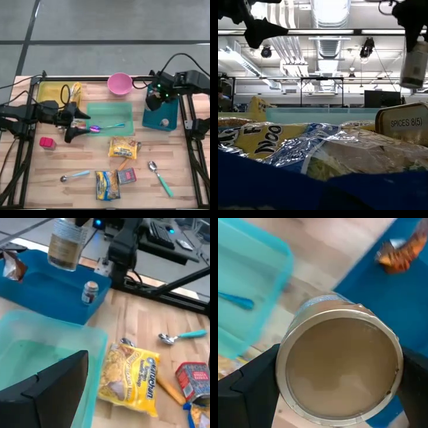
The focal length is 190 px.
Does reaching the small spice jar near [90, 292] mean moving the hand left or right? Reply in plain English.
Answer: Looks like left.
Along the approach axis only, how far from the fingertips to the small spice jar near [90, 292]? Reply in plain English.
Answer: Close to 40.9 cm.
